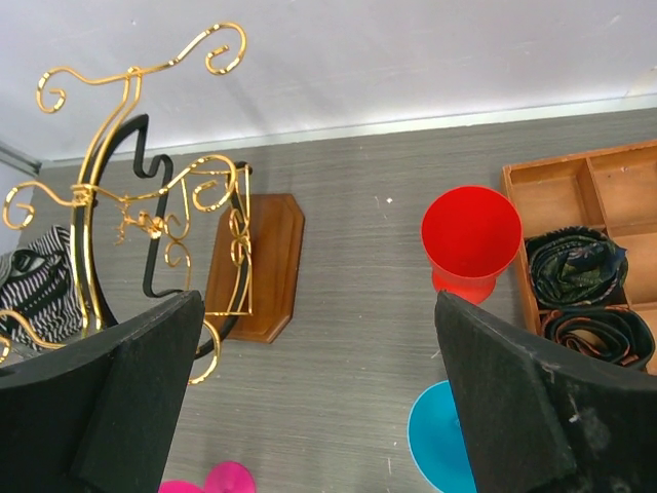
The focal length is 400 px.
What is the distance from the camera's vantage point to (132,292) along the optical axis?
2.109 feet

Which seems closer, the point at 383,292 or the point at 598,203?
the point at 598,203

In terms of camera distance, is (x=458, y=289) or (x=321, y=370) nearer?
(x=458, y=289)

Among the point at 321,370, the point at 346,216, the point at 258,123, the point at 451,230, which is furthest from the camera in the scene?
the point at 258,123

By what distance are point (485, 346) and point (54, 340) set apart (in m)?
0.732

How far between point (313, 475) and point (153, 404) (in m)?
0.438

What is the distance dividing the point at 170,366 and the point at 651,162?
0.559 metres

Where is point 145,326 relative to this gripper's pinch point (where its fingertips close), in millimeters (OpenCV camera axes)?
(-45, 2, -44)

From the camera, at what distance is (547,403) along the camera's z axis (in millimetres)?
75

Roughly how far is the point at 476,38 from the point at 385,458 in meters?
0.486

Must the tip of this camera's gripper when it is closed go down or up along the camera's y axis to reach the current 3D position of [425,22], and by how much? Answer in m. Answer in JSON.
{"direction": "up", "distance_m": 0.264}

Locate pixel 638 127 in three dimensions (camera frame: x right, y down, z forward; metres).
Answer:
(0.383, -0.150, 0.485)

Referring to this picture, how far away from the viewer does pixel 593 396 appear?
0.063 meters

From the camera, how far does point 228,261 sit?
591mm

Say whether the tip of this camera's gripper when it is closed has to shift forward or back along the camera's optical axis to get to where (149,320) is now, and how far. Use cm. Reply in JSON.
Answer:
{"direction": "back", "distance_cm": 4.0}

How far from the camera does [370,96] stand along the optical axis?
0.550m

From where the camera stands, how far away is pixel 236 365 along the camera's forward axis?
1.813 ft

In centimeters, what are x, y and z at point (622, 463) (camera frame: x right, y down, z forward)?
(4.5, 3.2, 6.0)

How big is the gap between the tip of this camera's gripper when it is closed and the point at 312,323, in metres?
0.396

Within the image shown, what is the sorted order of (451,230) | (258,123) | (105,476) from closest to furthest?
(105,476) → (451,230) → (258,123)

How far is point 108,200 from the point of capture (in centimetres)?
72.0

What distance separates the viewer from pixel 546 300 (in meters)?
0.411

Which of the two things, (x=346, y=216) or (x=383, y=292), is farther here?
(x=346, y=216)

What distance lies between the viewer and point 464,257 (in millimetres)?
416

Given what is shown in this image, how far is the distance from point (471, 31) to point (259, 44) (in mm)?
243

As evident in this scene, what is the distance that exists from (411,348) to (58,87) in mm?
624

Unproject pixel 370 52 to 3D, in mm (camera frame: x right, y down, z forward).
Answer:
(56, -236, 478)
